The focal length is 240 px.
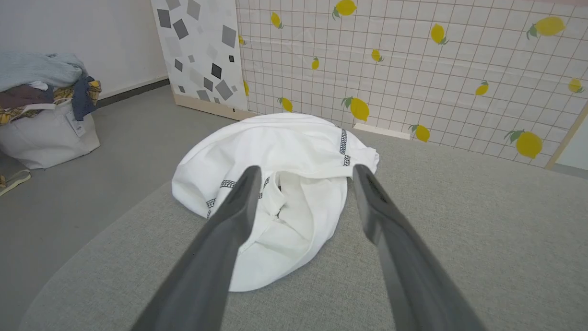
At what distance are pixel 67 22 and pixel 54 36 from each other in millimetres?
103

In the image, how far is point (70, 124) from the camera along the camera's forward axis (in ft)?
3.168

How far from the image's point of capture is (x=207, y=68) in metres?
1.186

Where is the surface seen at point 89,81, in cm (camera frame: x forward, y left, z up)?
(98.5, 88.7, 36.6)

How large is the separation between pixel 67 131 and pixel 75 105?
11.5 centimetres

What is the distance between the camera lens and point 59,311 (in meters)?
0.207

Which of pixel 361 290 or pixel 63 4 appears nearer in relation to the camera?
pixel 361 290

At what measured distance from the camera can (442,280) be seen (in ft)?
0.195

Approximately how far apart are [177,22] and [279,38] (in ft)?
1.868

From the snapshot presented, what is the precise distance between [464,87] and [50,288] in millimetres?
1043

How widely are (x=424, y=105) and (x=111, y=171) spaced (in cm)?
128.1

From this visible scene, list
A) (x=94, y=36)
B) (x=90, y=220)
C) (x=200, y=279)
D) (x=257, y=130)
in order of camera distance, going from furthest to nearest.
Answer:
(x=94, y=36) → (x=90, y=220) → (x=257, y=130) → (x=200, y=279)

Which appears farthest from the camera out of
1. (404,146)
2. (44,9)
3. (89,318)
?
(44,9)

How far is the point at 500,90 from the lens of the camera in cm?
71.0

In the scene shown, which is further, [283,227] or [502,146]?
[502,146]

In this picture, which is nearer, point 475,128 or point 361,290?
point 361,290

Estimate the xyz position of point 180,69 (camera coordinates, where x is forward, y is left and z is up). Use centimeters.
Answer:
(127.2, 62.6, 53.3)

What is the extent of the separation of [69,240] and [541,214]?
3.652ft

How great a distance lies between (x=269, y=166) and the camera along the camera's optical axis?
28.6cm

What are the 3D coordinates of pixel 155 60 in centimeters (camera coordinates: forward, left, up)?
(165.5, 100.3, 75.9)

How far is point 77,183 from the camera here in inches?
36.52

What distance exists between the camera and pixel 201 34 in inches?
42.91

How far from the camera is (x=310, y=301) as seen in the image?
0.207 m
